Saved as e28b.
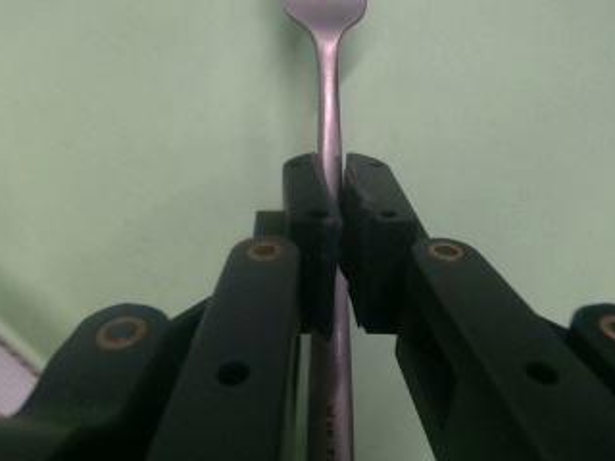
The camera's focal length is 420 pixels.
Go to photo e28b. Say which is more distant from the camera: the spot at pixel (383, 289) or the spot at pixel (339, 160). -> spot at pixel (339, 160)
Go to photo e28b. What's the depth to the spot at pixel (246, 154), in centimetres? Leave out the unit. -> 12.8
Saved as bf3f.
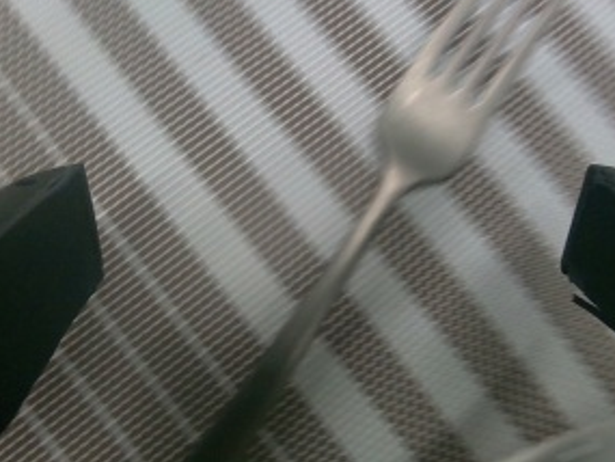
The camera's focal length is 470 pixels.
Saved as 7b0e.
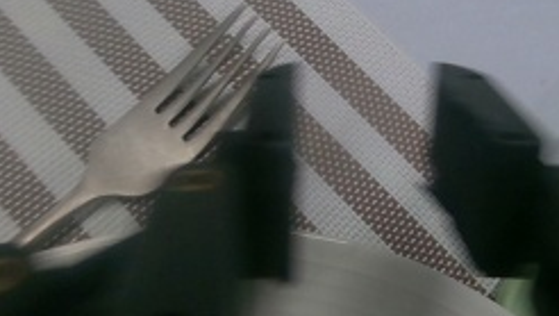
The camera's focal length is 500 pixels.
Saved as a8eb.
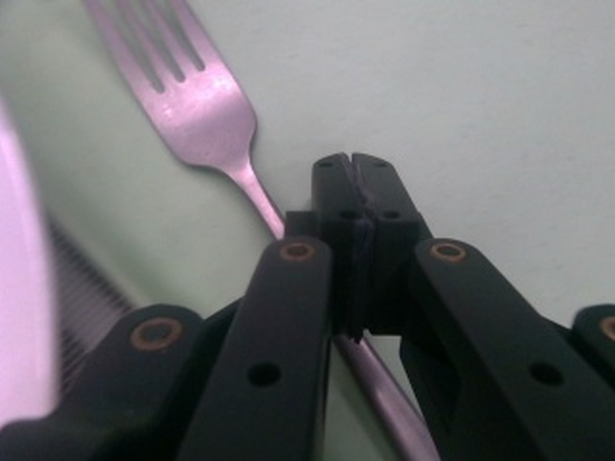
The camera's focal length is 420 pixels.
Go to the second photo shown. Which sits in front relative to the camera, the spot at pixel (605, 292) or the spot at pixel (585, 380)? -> spot at pixel (605, 292)
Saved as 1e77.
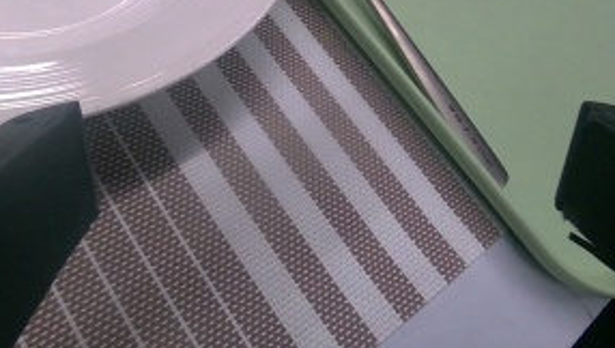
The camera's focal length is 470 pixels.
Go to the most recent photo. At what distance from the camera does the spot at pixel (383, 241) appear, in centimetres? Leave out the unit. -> 17.1
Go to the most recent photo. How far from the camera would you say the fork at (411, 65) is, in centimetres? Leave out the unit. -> 20.0
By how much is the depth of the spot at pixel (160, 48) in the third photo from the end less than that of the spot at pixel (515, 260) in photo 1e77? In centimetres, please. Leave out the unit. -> 3.0
